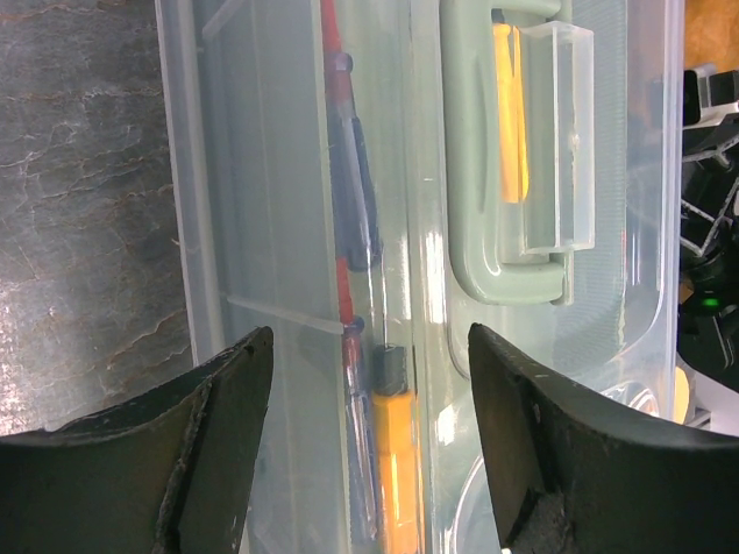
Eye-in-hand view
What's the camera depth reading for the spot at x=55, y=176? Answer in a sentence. The depth is 10.3 inches.
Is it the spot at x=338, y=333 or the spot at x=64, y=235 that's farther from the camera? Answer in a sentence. It's the spot at x=64, y=235.
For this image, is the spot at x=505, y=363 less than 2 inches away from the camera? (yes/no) no
